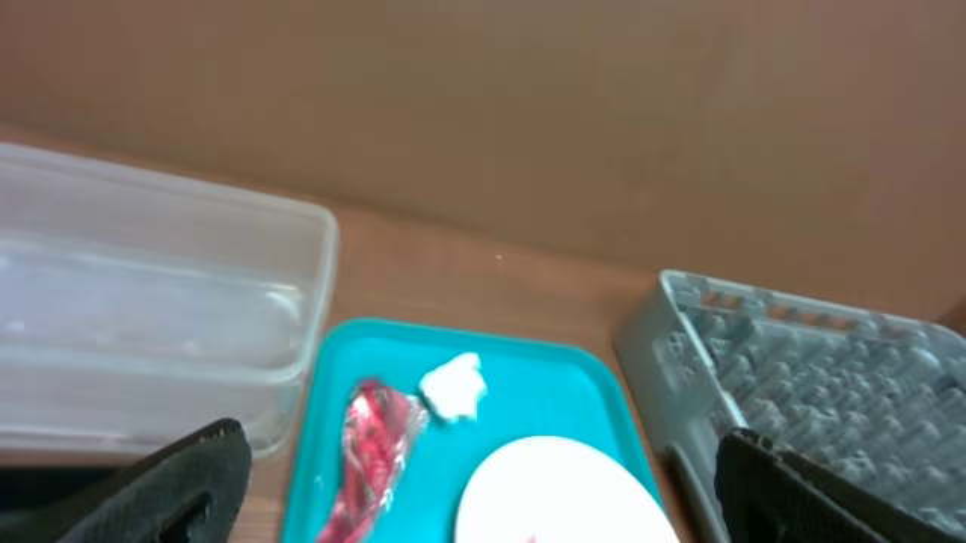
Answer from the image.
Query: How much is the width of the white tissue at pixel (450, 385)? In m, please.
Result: About 0.054 metres.
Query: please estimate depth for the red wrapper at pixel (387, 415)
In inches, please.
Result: About 15.6 inches.
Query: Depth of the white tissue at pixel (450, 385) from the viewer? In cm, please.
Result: About 43.1 centimetres.
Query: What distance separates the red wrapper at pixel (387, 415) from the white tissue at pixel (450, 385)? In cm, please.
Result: About 6.2 centimetres.
